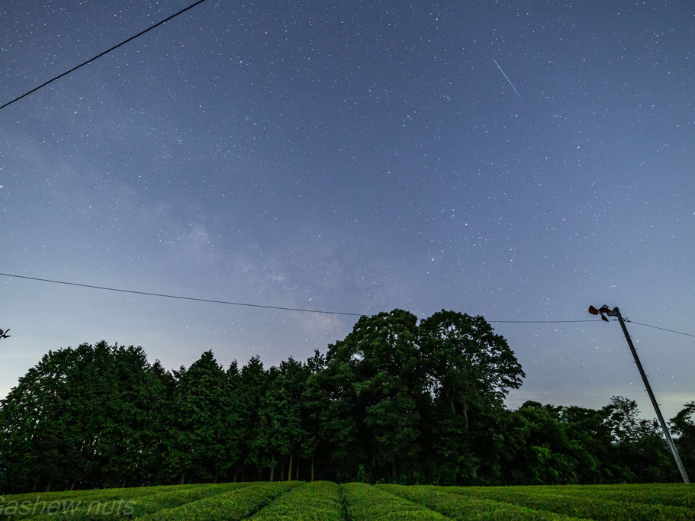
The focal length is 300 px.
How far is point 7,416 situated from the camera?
26.5 m

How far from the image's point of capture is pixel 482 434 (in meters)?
28.4

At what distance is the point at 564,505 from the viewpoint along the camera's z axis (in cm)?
1092

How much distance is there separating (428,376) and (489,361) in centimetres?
689

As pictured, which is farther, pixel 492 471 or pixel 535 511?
pixel 492 471

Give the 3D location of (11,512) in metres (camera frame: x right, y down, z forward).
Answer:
(-11.31, 8.61, 10.02)

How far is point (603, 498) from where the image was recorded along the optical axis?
11335 millimetres

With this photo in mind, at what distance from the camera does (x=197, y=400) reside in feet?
107

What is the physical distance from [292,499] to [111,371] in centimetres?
3112

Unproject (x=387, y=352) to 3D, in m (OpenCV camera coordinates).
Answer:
(3.95, 9.42, 29.56)

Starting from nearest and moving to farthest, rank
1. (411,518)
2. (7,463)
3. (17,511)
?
(411,518) → (17,511) → (7,463)

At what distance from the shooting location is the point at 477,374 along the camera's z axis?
90.3 ft

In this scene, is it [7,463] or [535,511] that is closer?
[535,511]

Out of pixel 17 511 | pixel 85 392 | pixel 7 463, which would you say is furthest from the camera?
pixel 85 392

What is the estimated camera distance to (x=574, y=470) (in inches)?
1204

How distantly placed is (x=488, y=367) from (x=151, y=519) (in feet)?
101

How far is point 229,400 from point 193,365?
589 cm

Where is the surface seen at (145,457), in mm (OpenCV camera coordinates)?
(-20005, 19854, 29605)

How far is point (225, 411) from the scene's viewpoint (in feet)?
110

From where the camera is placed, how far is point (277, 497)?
1627 centimetres

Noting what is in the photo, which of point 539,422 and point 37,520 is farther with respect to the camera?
point 539,422

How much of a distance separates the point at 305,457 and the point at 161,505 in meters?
23.7

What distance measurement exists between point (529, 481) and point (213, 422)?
31973 millimetres
